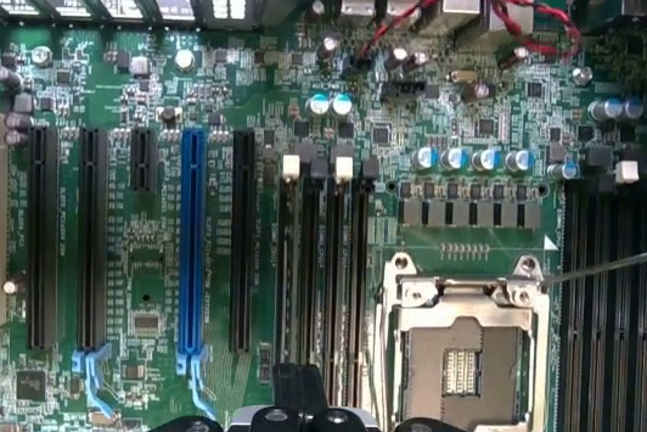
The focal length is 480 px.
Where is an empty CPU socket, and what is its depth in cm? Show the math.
Pixel: (466, 358)
Edge pixels: (389, 347), (547, 353)
Span in pixels = √((547 - 389)² + (353 - 347)²) = 158 px
Actual span ≈ 7.1 cm
Depth = focal length · actual span / span in pixels = 480 · 7.1 / 158 = 21.6 cm
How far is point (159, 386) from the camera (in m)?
0.202
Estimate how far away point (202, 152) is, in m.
0.190
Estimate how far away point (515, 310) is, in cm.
20.1
